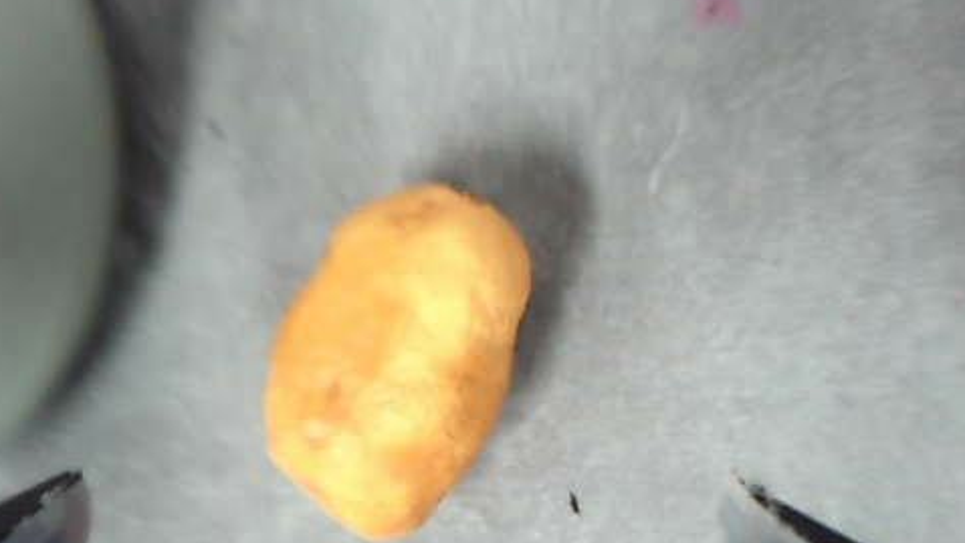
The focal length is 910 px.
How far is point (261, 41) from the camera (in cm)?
29.5
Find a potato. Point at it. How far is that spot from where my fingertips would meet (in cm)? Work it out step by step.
Where the fingertips would meet: at (421, 495), depth ≈ 13.4 cm
Potato: at (396, 358), depth ≈ 21.5 cm
Ahead = object depth - fingertip depth = 21.5 - 13.4 = 8.1 cm
Right of the fingertips ≈ -0.6 cm
Down from the fingertips ≈ -1.7 cm
Distance = √(ahead² + right² + down²) = √(8.1² + (-0.6)² + (-1.7)²) = 8.3 cm
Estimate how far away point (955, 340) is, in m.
0.21
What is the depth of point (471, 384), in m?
0.22
